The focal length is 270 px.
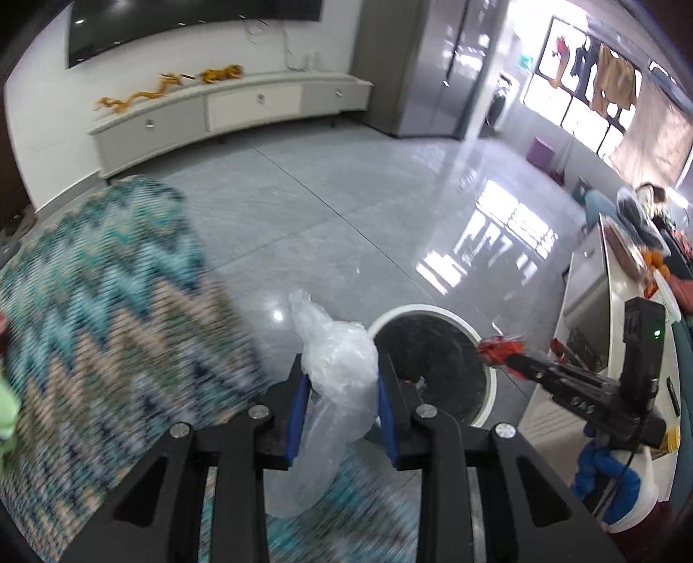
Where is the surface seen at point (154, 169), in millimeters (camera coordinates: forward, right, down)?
(1107, -1060, -694)

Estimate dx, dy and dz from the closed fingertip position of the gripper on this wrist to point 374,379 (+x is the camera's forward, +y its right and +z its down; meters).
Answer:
(-0.027, 0.013, 0.001)

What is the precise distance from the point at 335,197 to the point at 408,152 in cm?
86.6

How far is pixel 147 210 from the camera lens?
0.213 meters

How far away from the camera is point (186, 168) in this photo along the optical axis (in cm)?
112.6

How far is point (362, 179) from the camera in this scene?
1229 millimetres

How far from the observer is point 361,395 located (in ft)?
0.329

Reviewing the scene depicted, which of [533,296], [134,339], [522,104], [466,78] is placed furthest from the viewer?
[522,104]

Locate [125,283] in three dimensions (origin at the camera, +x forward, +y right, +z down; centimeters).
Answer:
(16.2, -17.4, -0.7)

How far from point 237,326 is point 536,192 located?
262.0 cm

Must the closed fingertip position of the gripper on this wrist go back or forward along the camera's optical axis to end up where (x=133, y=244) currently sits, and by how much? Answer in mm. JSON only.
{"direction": "forward", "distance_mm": 55}

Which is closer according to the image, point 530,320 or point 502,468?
point 502,468

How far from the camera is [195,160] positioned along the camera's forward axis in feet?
3.893

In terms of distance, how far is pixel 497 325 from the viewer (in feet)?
2.679

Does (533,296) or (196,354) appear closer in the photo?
(196,354)

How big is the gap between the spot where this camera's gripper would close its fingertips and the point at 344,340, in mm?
28

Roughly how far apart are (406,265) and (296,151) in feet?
3.115

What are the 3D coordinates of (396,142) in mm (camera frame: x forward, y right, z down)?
(1681, 387, -1082)

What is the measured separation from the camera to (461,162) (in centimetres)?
171.0

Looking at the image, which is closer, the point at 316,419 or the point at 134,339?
the point at 316,419

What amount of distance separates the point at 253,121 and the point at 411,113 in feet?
3.613

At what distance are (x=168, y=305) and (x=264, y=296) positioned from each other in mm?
594

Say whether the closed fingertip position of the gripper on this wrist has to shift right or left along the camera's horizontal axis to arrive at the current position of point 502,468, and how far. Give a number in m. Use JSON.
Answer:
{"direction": "right", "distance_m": 0.041}

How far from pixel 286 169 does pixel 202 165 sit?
0.473m

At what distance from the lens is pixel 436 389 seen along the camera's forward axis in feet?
1.755

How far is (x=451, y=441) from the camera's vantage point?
2.38 inches

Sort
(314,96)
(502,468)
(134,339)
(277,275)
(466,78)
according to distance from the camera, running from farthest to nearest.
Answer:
(466,78)
(314,96)
(277,275)
(134,339)
(502,468)
